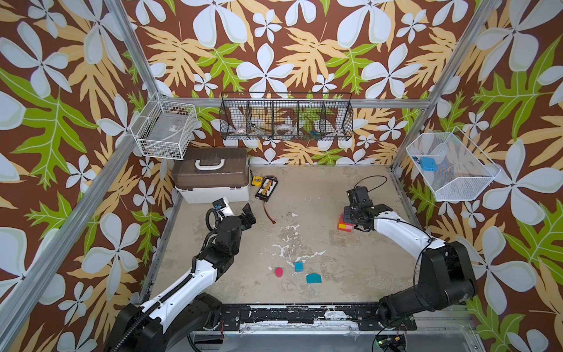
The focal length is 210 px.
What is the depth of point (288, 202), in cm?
107.9
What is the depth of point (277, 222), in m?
1.002
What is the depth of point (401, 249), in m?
0.924
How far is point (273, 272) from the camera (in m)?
0.859
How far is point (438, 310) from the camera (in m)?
0.452
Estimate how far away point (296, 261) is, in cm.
89.0
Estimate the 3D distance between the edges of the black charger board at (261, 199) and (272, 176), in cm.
14.8
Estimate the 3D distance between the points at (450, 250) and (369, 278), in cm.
42.5
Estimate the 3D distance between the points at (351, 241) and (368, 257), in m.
0.089
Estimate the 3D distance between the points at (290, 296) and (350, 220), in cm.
36.5
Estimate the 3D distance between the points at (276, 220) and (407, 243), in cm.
58.8
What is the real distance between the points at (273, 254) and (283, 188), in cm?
36.5
